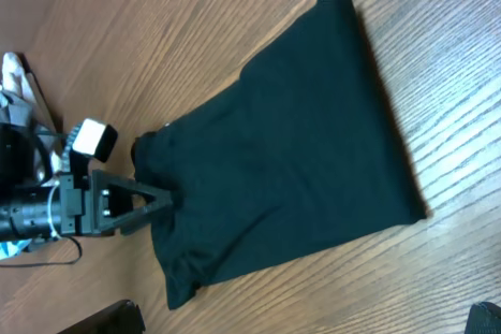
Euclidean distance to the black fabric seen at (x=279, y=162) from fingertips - 25 cm
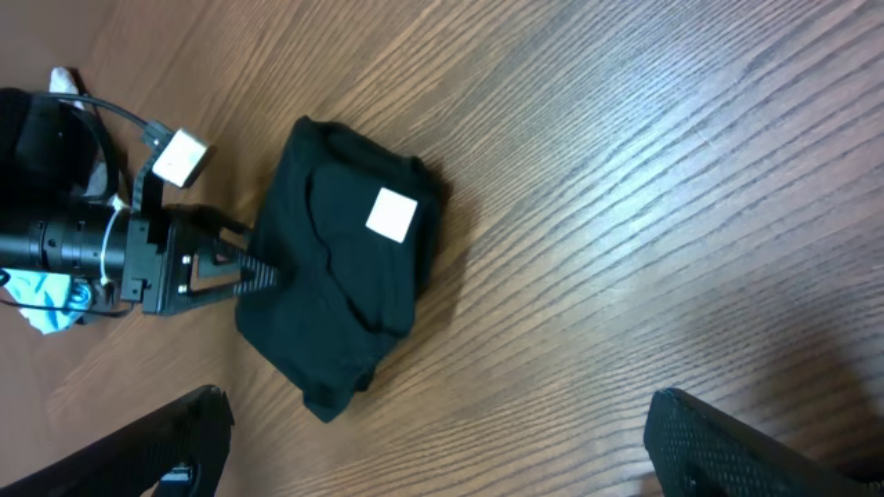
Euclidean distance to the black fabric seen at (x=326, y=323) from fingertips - 30 cm
